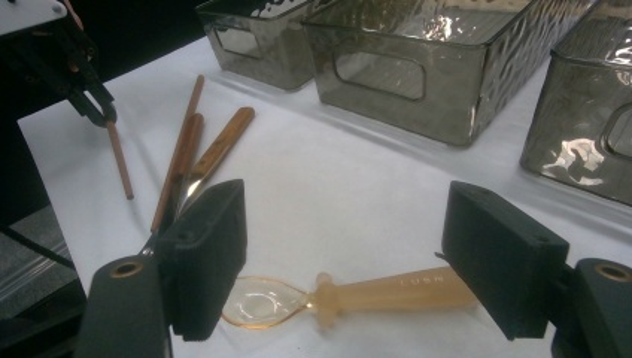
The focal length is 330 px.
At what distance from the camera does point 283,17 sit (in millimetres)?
296

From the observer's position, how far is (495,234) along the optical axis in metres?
0.077

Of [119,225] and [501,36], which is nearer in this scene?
[501,36]

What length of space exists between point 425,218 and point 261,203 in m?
0.113

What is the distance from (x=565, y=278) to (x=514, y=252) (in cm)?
1.0

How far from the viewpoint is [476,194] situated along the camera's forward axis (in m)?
0.089

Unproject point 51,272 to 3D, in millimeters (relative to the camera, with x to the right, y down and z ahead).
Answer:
(-890, 314, 1083)

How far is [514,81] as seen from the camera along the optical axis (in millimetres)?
249

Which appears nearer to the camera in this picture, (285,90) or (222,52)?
(285,90)

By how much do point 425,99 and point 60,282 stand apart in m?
1.285

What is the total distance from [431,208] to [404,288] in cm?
6.7

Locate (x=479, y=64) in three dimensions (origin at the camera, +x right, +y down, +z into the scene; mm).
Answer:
(96, -67, 190)

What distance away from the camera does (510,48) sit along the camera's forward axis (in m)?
0.212

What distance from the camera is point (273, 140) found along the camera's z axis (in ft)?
0.942

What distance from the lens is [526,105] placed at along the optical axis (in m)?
0.255

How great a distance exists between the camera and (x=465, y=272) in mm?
89

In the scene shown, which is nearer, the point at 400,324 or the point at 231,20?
the point at 400,324

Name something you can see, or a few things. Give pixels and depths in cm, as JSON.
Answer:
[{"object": "amber plastic spoon", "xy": [358, 294], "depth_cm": 16.0}]
